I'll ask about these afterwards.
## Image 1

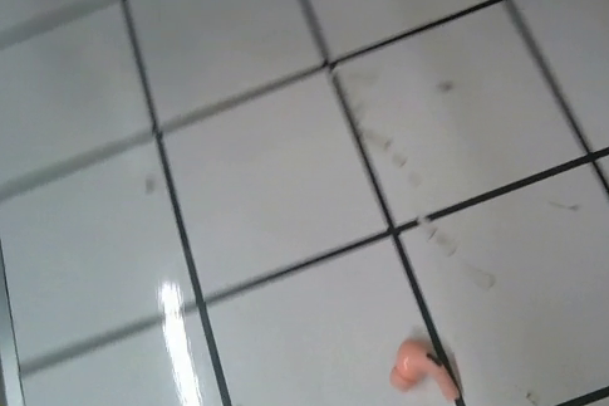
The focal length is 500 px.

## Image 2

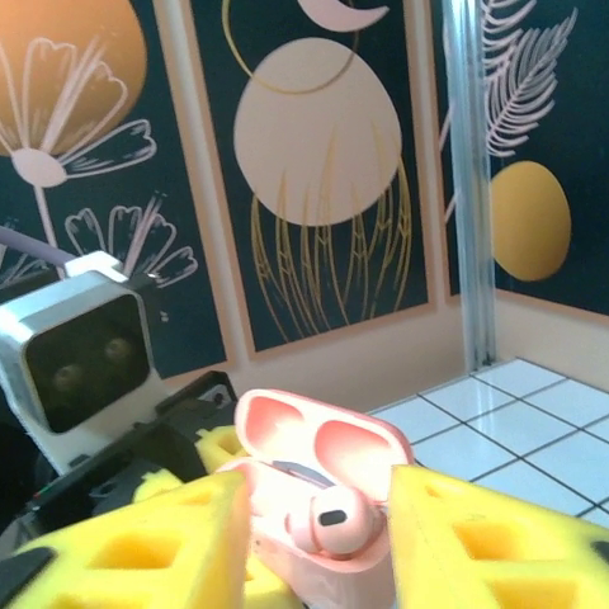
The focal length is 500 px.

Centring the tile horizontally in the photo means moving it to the left.
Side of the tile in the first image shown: right.
